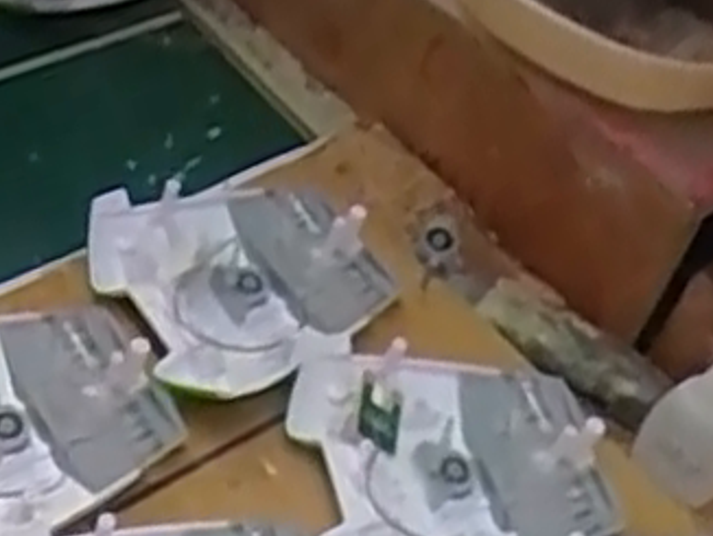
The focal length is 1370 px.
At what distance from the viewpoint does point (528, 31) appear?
20.65 inches

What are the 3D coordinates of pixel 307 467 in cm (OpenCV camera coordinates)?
(-1.8, 7.2, 50.3)

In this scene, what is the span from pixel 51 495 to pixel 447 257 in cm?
20.4

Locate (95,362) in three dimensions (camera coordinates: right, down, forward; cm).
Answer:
(-9.5, 3.4, 49.6)

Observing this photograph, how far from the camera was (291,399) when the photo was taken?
499 mm

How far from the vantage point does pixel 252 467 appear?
497 millimetres

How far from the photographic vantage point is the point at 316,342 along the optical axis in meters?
0.509

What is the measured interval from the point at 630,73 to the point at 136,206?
19.8 centimetres

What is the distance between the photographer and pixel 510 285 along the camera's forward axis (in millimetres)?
579

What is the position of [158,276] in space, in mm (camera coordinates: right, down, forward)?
(-76, 3, 526)

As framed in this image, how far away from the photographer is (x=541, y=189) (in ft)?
1.858

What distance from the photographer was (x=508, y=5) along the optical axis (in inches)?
20.57

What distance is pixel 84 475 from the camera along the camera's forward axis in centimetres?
47.3

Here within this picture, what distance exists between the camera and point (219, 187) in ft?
1.915

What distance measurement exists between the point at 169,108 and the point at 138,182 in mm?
54
